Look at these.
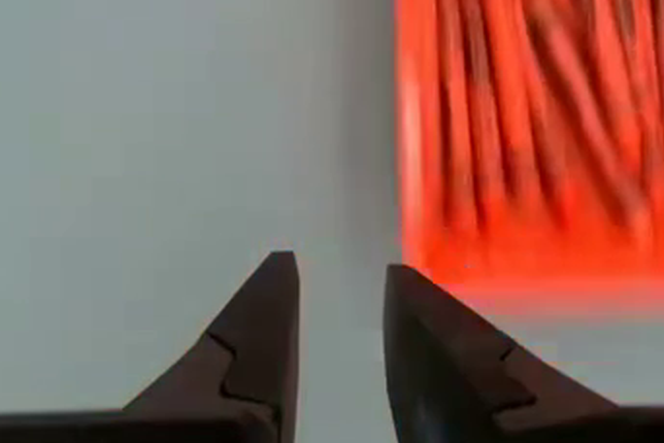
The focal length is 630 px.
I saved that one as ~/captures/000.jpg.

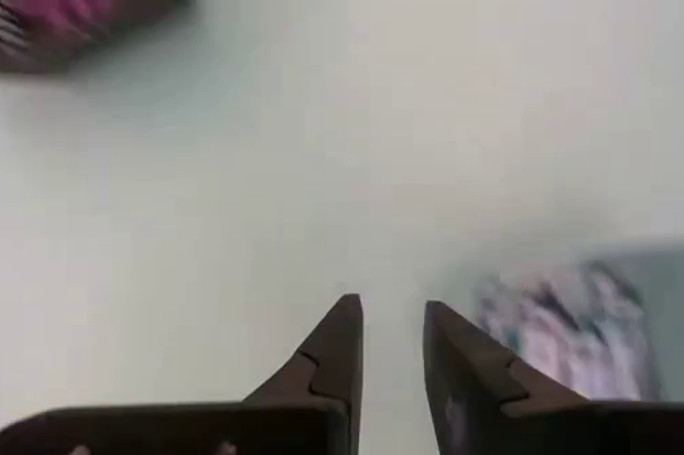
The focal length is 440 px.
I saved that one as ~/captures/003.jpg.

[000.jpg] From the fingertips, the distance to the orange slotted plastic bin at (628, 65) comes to 0.147 meters.
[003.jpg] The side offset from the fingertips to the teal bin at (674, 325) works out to 0.141 meters right.
